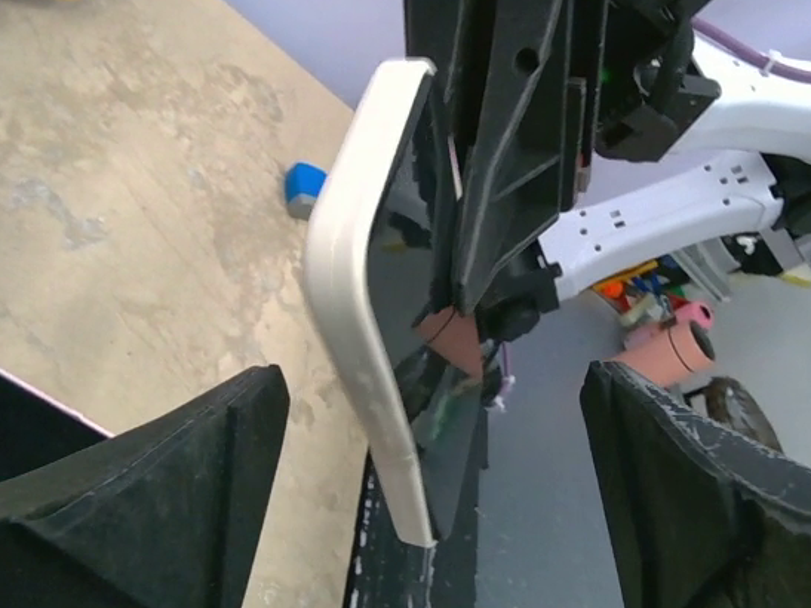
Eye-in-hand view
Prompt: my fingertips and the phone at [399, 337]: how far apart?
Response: about 0.015 m

